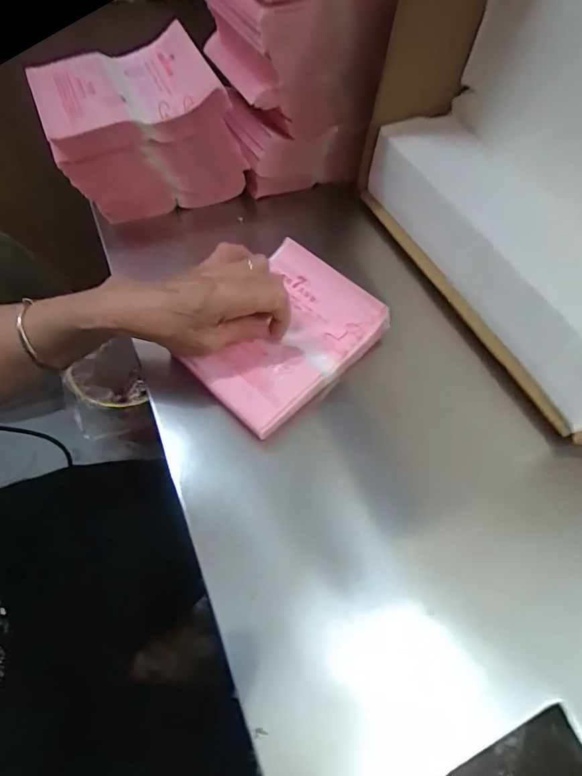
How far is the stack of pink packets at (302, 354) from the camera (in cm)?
39.4
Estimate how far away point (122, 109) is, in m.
0.403
